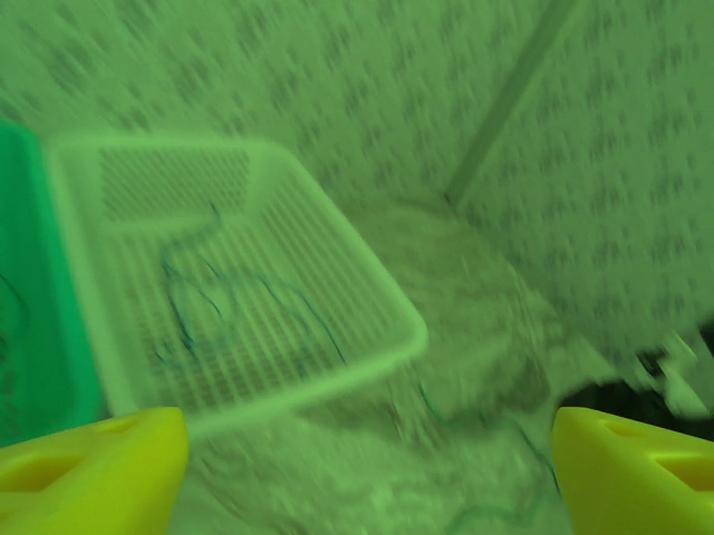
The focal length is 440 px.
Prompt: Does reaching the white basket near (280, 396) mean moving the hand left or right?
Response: Left.

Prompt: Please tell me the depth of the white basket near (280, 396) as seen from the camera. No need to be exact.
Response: Depth: 30 cm.

